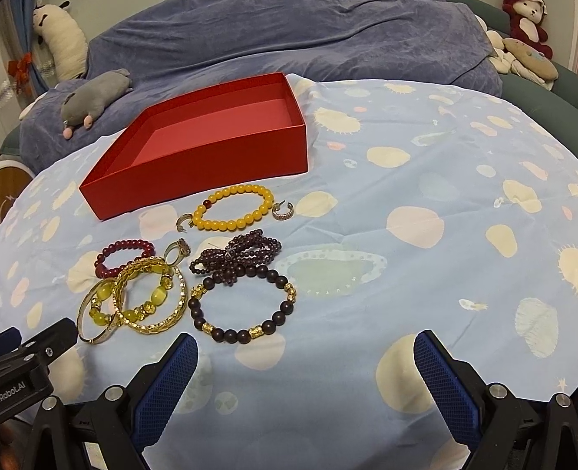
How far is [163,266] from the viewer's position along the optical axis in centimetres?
18.8

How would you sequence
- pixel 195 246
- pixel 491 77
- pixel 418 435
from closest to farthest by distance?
pixel 418 435
pixel 195 246
pixel 491 77

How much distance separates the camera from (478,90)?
79.5cm

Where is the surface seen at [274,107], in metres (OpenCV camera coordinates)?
(-0.025, -0.198, 0.384)

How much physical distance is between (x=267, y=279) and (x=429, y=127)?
0.296m

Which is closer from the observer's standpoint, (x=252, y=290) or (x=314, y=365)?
(x=314, y=365)

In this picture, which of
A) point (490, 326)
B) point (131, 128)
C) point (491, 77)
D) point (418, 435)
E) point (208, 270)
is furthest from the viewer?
point (491, 77)

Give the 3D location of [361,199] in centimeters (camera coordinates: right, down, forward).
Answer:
(5.9, -3.0, 21.6)

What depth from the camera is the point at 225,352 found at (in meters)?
0.142

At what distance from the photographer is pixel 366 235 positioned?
0.189 metres

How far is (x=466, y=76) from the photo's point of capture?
2.578ft

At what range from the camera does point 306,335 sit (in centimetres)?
14.4

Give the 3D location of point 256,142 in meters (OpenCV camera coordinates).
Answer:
(-0.028, -0.080, 0.221)

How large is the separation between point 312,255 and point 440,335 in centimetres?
9.8

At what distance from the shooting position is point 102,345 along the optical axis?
15.1 cm

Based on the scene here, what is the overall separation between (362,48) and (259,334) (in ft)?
4.101

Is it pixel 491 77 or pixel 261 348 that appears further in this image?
pixel 491 77

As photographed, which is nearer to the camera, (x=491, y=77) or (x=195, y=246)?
(x=195, y=246)

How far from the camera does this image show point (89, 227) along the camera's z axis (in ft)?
0.831

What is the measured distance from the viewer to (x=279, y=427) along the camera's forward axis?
11.1 centimetres

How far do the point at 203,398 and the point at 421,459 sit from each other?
12.2 cm

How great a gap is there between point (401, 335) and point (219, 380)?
0.348 ft

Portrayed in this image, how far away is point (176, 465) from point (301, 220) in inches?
7.44
